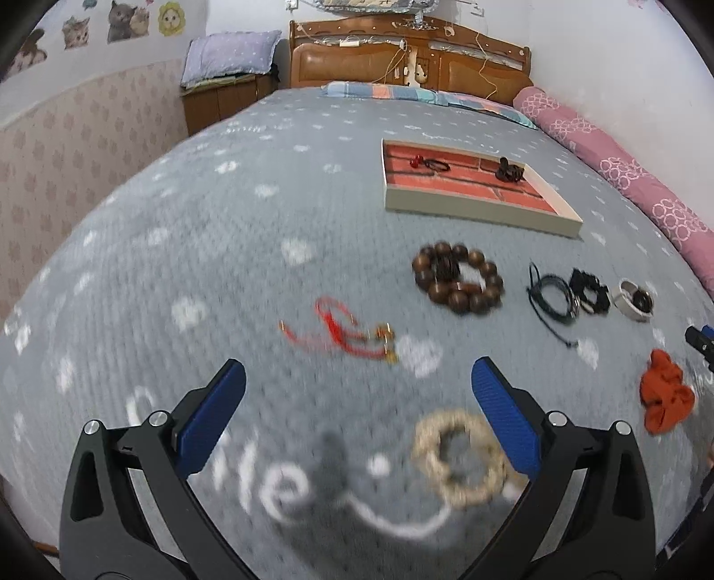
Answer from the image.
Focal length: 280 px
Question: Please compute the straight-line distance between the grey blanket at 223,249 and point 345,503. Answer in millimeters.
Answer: 265

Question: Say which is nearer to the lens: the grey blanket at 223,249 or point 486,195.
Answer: grey blanket at 223,249

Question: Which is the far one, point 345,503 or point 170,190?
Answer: point 170,190

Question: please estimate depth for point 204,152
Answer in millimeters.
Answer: 551

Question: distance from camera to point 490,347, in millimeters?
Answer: 211

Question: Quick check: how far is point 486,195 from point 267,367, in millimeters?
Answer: 420

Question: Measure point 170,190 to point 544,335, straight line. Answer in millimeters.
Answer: 587

